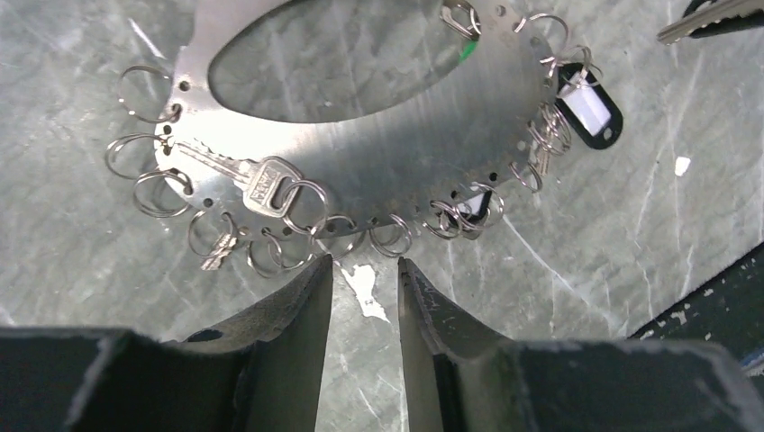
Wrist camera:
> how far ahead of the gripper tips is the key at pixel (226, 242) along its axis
approx. 2.3 cm
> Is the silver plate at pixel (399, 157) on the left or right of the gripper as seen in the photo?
right
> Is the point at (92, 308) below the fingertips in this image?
yes
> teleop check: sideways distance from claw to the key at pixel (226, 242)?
left: 6.5 cm
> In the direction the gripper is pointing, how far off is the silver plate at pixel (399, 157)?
approx. 4.8 cm
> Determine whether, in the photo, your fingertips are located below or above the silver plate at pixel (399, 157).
below
